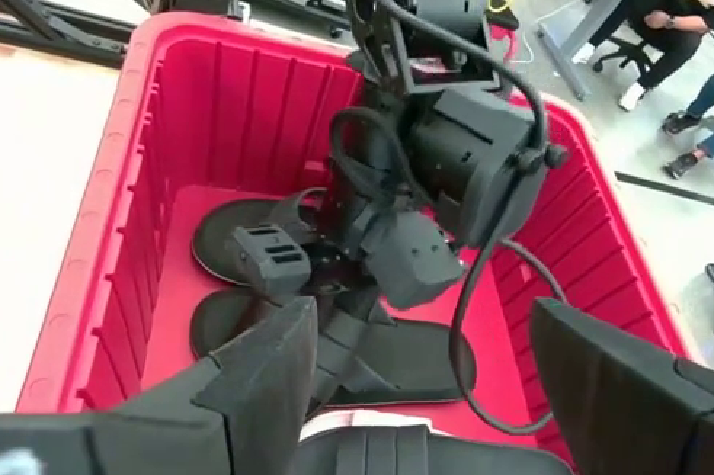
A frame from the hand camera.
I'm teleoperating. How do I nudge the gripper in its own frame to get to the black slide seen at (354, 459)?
left 2.8 centimetres; down 21.5 centimetres; forward 16.5 centimetres
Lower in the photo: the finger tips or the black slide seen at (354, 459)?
the black slide seen at (354, 459)
